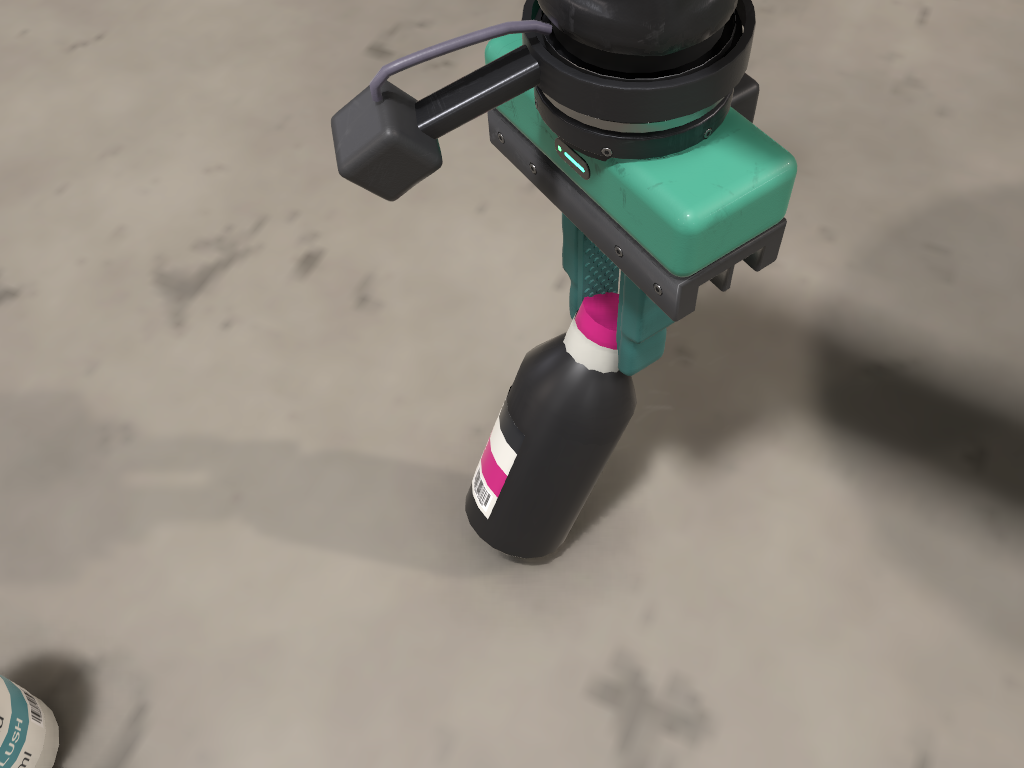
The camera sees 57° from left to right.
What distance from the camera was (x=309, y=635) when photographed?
1.565 ft

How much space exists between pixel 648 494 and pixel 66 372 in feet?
1.169

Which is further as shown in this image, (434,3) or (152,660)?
(434,3)

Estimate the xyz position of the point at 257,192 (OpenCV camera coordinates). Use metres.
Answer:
(-0.175, -0.132, 0.653)

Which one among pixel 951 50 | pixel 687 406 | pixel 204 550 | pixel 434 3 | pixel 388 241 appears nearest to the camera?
pixel 204 550

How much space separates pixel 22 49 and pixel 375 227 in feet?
1.191

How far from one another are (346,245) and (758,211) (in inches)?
14.89

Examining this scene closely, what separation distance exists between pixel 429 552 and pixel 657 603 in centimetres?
12.1

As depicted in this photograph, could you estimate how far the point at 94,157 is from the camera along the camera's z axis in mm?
681

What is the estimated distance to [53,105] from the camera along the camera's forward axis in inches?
28.15

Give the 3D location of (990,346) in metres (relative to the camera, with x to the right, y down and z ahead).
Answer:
(0.279, -0.022, 0.553)

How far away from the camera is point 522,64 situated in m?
0.280

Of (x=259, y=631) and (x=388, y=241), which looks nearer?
(x=259, y=631)

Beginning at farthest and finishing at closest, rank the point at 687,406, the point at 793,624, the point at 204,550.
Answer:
the point at 687,406
the point at 204,550
the point at 793,624

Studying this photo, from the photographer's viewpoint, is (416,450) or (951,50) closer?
(416,450)

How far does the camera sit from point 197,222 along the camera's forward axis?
64.0 centimetres

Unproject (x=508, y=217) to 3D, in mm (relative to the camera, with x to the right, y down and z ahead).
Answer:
(-2, -110, 629)

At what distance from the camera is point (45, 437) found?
1.806 feet

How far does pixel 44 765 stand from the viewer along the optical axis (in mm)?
437

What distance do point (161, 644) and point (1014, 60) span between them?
689 mm

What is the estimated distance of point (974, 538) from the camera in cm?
48.8

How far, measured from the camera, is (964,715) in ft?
1.445
